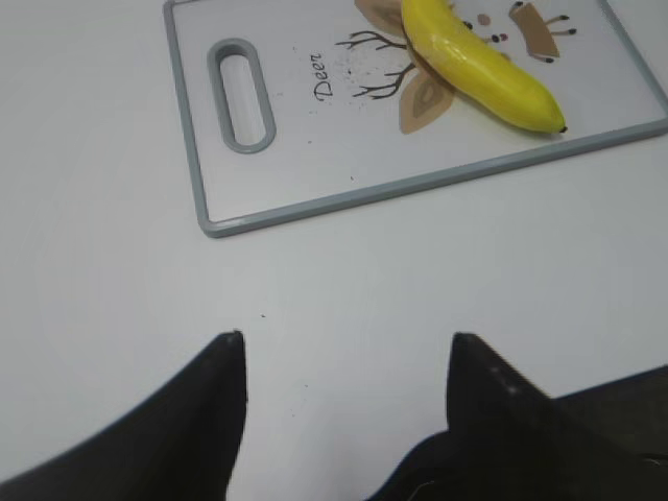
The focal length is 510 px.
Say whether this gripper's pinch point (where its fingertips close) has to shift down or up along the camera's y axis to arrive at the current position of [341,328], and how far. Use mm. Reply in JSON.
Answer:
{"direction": "down", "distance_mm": 30}

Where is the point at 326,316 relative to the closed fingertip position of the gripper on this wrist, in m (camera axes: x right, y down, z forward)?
(-0.010, 0.023, 0.219)

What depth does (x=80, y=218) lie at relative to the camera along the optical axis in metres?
0.37

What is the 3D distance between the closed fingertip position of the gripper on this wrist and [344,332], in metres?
0.22

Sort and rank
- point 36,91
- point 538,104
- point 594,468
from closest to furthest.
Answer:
point 594,468 < point 538,104 < point 36,91

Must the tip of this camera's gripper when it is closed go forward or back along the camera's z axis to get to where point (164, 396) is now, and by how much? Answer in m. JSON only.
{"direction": "back", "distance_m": 0.032}

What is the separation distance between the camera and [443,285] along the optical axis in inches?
13.70

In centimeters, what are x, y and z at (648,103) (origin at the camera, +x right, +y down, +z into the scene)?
(24.3, -10.1, 40.3)

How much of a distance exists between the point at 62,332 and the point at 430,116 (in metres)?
0.30

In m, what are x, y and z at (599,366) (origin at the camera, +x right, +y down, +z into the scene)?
(0.166, 0.085, 0.327)

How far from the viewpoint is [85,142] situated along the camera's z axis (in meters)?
0.39

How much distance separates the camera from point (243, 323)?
33.7cm

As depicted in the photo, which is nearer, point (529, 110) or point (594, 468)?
point (594, 468)

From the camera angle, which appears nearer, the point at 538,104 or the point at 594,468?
the point at 594,468

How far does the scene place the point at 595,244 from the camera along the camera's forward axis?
0.36 m

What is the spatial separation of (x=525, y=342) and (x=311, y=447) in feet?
0.49

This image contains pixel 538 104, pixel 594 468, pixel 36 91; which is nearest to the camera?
pixel 594 468

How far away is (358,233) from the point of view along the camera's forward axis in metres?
0.36

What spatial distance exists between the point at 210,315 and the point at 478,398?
0.878ft

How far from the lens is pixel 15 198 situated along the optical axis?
0.37 meters

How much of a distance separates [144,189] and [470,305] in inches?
9.66

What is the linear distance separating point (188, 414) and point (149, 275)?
0.29 meters

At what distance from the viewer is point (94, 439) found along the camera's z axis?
0.248 ft

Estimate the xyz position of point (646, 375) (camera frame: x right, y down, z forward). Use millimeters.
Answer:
(194, 89, 324)

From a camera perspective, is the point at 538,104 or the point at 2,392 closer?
the point at 2,392

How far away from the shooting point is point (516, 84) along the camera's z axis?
0.36 m

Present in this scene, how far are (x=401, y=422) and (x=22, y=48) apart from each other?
417 mm
